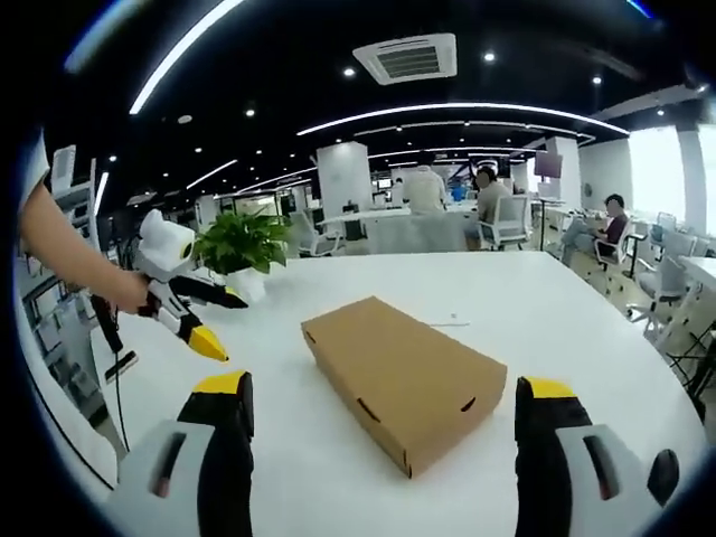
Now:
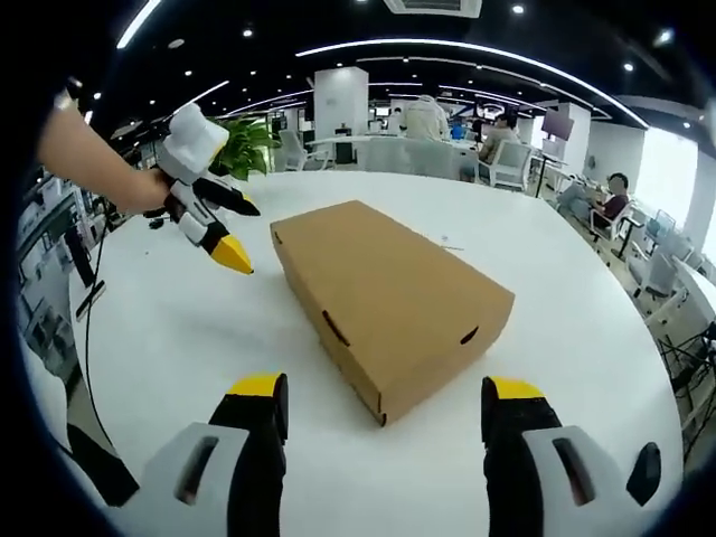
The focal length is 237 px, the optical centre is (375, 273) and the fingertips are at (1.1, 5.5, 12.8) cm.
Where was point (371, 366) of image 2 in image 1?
[397, 430]
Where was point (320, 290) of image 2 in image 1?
[353, 382]
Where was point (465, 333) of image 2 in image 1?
[465, 404]
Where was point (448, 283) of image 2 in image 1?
[451, 366]
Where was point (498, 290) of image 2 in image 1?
[492, 365]
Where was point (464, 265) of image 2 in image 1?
[463, 348]
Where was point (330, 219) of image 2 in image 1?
[353, 318]
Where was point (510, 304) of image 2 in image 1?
[504, 374]
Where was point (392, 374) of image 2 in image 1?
[413, 437]
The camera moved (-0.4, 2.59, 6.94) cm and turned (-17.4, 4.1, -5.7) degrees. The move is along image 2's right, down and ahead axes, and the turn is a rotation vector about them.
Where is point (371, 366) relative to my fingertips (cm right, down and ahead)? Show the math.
In image 1: (397, 430)
Lens distortion: too large to triangulate
Estimated depth ≈ 14.1 cm
Right of the camera ≈ -0.2 cm
Down from the camera ≈ 5.9 cm
Offset = (right, down, depth) - fingertips = (-0.2, 5.9, 14.1) - (1.1, 5.5, 12.8) = (-1.3, 0.4, 1.3) cm
Between the fingers? maybe
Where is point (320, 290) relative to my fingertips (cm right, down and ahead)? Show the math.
In image 1: (353, 382)
Lens distortion: too large to triangulate
Estimated depth ≈ 20.2 cm
Right of the camera = (x - centre x) · depth / focal length = (320 - 375) · 20.2 / 237 = -4.7 cm
Down from the camera = (y - centre y) · depth / focal length = (290 - 273) · 20.2 / 237 = 1.4 cm
Offset = (right, down, depth) - fingertips = (-4.7, 1.4, 20.2) - (1.1, 5.5, 12.8) = (-5.8, -4.1, 7.4) cm
Between the fingers? no
